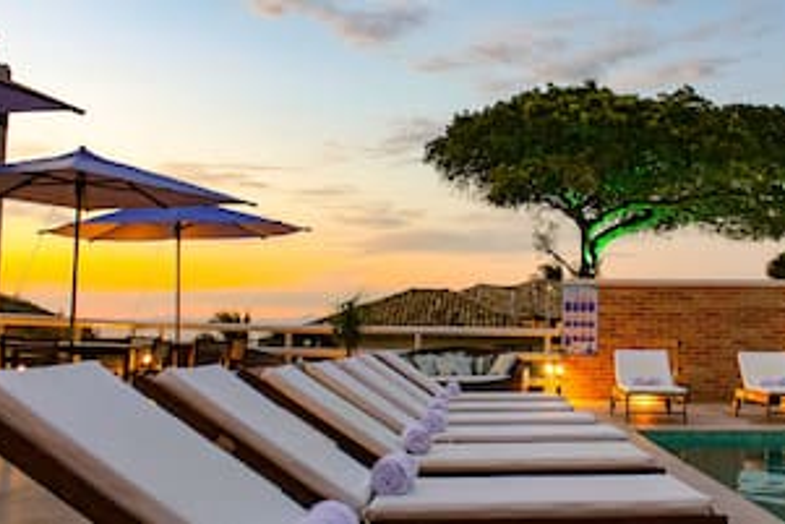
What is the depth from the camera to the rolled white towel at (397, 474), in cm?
418.4
